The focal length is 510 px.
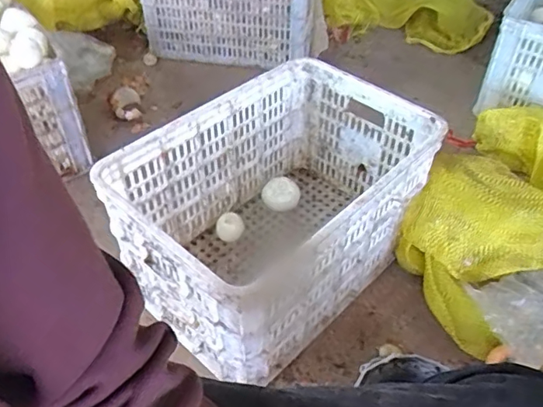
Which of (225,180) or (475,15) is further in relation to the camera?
(475,15)

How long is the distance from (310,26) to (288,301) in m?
0.94

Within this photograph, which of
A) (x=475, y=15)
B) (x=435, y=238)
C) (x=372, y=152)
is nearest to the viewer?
(x=435, y=238)

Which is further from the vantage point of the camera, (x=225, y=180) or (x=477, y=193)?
(x=225, y=180)

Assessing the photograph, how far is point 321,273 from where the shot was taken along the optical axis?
784 mm

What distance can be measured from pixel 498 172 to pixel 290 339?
0.47m

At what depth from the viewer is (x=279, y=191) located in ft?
3.49

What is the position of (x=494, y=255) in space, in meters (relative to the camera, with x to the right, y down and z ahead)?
(0.373, 0.087, 0.855)

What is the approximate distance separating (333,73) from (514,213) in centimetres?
41.4

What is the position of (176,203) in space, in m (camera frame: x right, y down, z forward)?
(-0.177, 0.001, 0.964)

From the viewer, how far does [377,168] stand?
101.4 centimetres

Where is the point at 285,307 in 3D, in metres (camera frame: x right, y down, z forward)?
(0.020, 0.148, 0.734)

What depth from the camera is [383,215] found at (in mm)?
844

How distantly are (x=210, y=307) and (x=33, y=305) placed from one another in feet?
1.60

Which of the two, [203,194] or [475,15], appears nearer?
[203,194]

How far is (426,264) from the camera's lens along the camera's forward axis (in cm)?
87.0

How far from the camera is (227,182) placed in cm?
104.8

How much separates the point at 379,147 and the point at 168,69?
2.607 feet

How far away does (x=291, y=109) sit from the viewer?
1.07 m

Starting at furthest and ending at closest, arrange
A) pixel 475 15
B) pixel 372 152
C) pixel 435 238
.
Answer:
pixel 475 15
pixel 372 152
pixel 435 238

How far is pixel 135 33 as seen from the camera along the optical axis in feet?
5.36

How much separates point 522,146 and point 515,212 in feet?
0.71

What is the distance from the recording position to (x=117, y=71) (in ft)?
5.04
